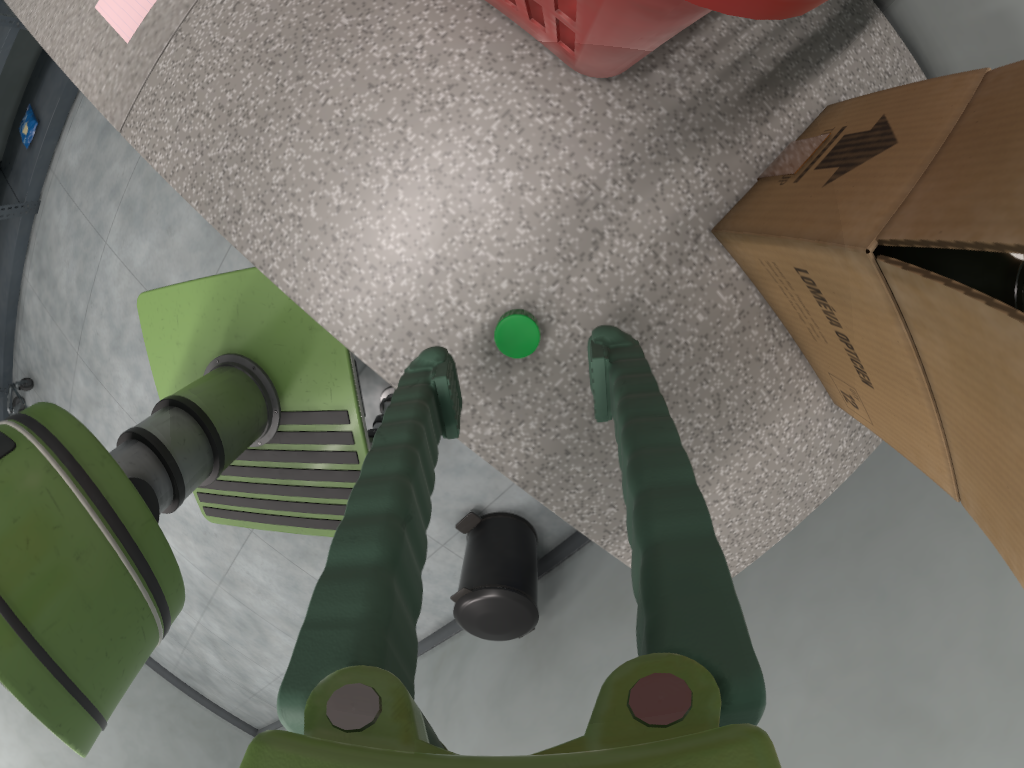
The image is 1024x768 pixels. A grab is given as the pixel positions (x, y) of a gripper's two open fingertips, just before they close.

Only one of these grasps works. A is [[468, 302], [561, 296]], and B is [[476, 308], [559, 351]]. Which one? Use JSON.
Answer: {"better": "B", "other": "slips"}

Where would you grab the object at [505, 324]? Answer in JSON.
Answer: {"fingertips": [[483, 327], [553, 333]]}

